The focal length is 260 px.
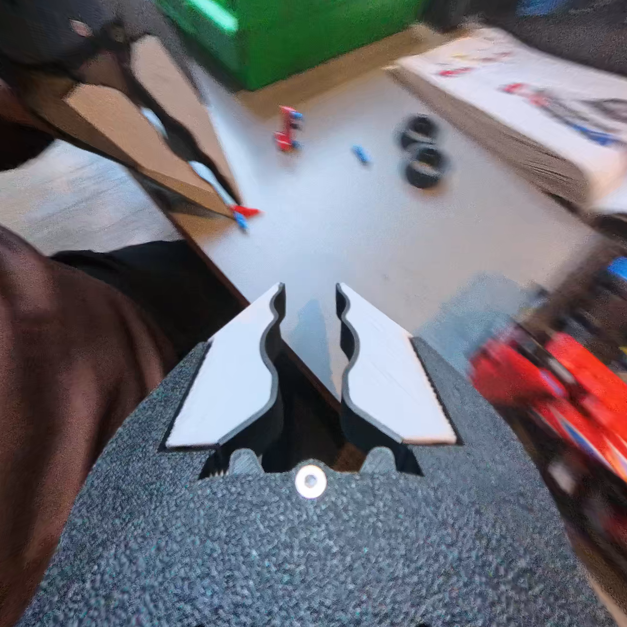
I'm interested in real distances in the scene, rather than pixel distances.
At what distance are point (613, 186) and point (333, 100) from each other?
27.8 cm

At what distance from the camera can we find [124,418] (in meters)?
0.160

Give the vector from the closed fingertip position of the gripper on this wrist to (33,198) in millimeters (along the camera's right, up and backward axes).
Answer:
(-1043, 416, -828)

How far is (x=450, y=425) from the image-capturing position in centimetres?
6.7

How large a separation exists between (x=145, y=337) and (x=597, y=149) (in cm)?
42.4

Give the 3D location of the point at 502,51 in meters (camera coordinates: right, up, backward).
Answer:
(0.235, 0.327, -0.328)

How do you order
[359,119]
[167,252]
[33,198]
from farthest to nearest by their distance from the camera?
[33,198] > [167,252] > [359,119]

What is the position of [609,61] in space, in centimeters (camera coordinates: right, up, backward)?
(34.5, 29.4, -30.7)

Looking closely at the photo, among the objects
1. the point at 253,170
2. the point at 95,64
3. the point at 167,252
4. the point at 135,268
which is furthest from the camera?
the point at 167,252

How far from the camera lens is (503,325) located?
0.200m

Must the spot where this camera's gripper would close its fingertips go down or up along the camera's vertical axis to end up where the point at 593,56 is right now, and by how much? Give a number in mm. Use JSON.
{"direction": "up", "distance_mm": 294}

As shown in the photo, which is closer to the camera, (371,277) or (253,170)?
(371,277)

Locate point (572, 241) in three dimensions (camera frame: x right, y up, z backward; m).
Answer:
(0.234, 0.065, -0.238)

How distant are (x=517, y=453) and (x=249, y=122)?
1.009ft

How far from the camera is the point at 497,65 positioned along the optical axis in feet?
0.998

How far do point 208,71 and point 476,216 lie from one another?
1.003ft

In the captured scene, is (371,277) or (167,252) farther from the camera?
(167,252)

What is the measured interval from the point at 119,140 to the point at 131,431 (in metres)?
0.169

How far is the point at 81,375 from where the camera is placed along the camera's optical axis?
0.148 meters

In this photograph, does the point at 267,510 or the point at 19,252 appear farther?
the point at 19,252

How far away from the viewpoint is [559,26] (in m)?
0.320

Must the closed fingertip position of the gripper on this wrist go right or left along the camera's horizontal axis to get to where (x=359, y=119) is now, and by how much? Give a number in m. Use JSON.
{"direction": "right", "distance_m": 0.047}

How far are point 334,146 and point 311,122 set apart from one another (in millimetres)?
38

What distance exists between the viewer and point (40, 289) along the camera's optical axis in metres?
0.160

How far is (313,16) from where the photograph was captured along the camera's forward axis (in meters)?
0.248

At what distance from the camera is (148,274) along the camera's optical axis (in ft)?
1.010

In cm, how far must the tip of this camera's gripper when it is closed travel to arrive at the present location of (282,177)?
13.4
